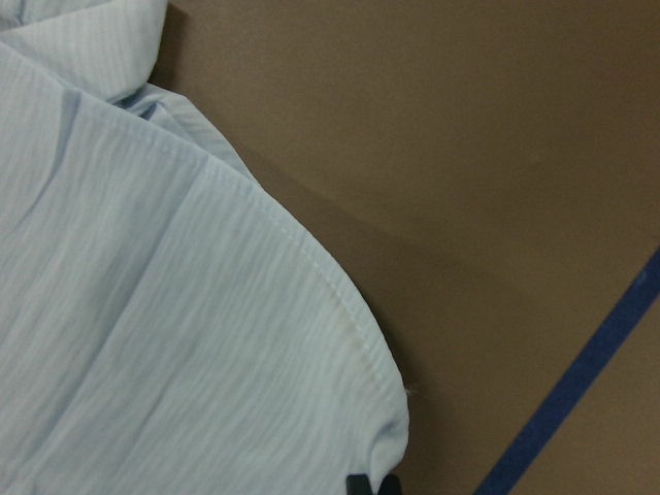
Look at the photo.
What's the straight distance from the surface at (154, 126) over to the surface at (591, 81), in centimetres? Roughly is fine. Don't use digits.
seventeen centimetres
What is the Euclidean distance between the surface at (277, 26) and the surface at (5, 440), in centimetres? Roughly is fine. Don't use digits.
twenty-one centimetres
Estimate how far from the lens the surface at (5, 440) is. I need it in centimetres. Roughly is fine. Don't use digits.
twenty centimetres
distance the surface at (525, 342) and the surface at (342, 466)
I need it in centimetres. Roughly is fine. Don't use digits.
eight centimetres
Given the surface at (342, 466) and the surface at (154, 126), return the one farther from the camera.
the surface at (154, 126)
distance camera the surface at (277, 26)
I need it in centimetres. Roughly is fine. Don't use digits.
nineteen centimetres
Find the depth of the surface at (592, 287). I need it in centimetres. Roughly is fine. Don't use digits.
eighteen centimetres
